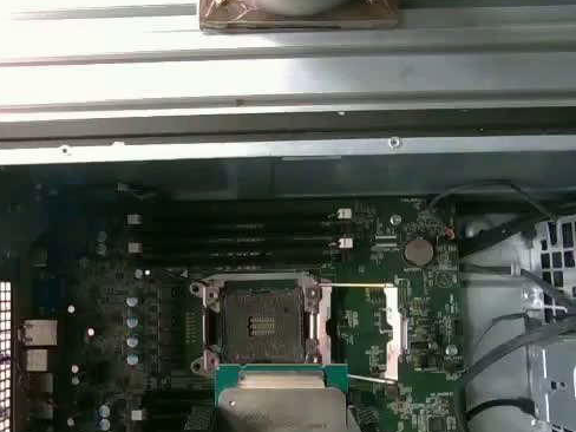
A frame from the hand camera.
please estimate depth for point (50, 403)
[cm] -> 30.2 centimetres from the camera.
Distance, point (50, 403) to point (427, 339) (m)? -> I get 0.268 metres.
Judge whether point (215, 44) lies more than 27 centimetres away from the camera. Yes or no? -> yes
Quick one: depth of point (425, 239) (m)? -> 0.346 metres, roughly.
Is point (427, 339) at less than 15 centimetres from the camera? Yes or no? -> no
